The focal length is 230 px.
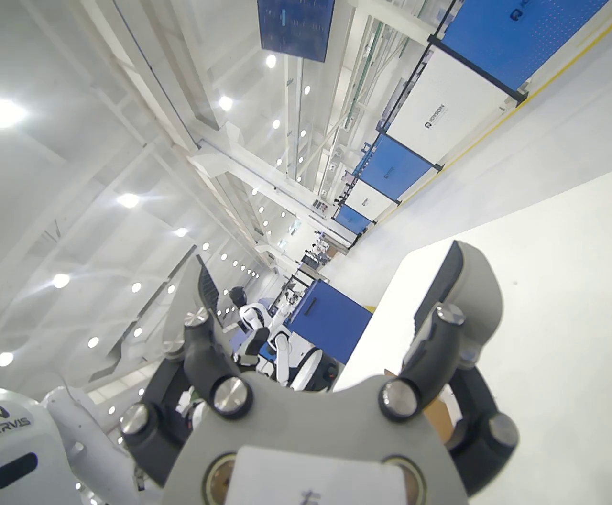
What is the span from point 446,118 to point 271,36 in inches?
113.64

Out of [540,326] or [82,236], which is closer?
[540,326]

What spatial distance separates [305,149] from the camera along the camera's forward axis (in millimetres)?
6175

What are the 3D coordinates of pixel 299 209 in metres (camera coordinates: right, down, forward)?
(-0.272, -0.653, 4.700)

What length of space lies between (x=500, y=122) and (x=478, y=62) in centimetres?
79.2

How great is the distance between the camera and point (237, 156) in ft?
13.834

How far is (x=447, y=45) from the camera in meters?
2.333

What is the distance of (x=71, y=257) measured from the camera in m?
3.255

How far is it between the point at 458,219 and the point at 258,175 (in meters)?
3.386

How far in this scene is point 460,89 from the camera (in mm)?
2649

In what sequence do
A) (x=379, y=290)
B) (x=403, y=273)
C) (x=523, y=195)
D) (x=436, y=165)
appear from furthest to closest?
(x=436, y=165) > (x=379, y=290) > (x=523, y=195) > (x=403, y=273)

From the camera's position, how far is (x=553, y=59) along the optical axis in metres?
2.067

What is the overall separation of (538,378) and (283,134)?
613.0cm

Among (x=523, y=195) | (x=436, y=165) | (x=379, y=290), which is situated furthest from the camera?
(x=436, y=165)

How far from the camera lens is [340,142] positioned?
220.47 inches

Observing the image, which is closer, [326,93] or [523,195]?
[523,195]

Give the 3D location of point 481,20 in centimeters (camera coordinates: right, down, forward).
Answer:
(155.1, -205.7, 197.0)

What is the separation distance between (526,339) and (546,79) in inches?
129.11

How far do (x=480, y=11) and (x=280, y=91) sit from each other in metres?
3.821

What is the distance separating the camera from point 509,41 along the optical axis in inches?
78.57

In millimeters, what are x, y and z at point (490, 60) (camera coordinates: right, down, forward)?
(1799, -1847, 2229)

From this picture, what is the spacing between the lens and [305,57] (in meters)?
3.529

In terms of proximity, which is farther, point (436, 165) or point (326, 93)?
point (326, 93)
